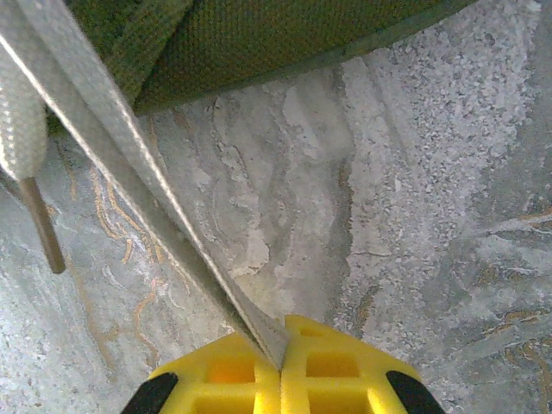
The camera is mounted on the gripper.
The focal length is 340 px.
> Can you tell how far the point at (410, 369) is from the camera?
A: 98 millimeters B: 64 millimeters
B
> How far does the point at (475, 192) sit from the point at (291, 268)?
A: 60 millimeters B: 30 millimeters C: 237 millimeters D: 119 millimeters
A
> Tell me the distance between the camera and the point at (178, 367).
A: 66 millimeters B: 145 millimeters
A
